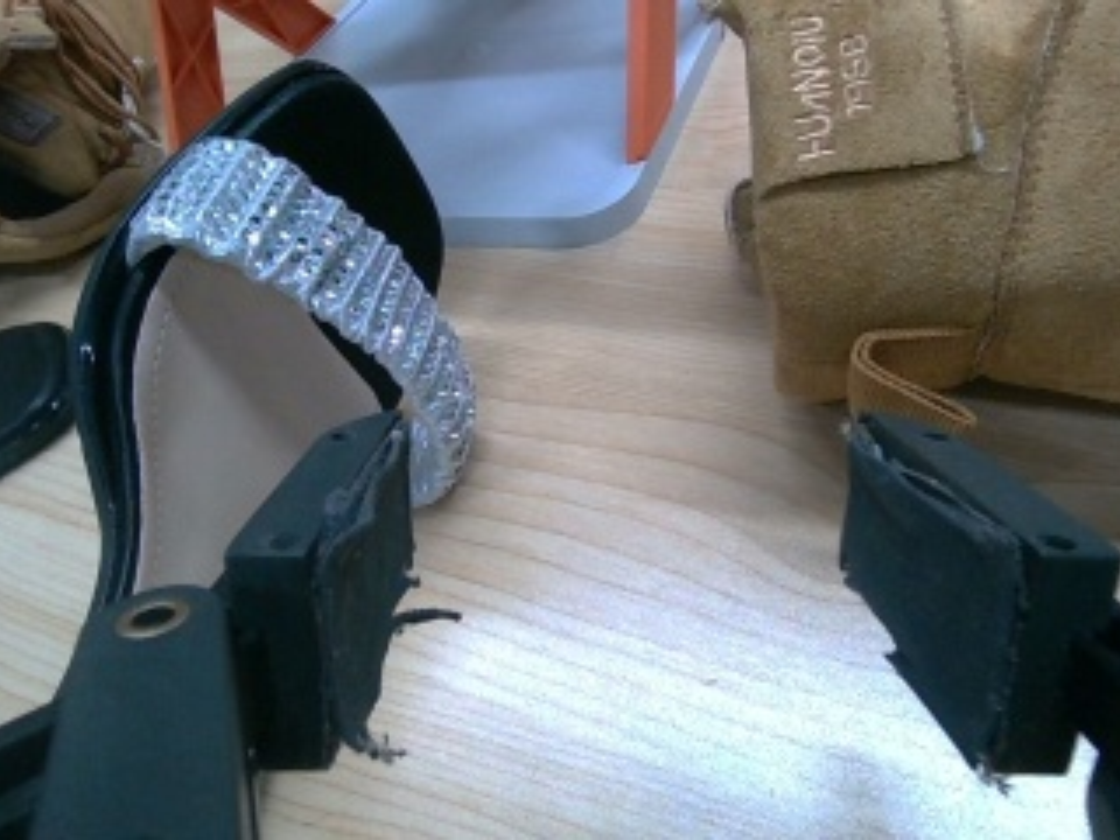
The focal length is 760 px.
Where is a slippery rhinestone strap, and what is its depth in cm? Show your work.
Position in the image: (236, 204)
Edge pixels: (168, 172), (472, 431)
Span in the image = √((472 − 168)² + (431 − 172)²) = 399 px
Real span ≈ 8.8 cm
Depth = focal length × real span / span in the image = 760 × 8.8 / 399 = 16.8 cm
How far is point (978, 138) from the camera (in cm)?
12.7
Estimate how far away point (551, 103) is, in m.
0.315
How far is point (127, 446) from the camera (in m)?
0.157
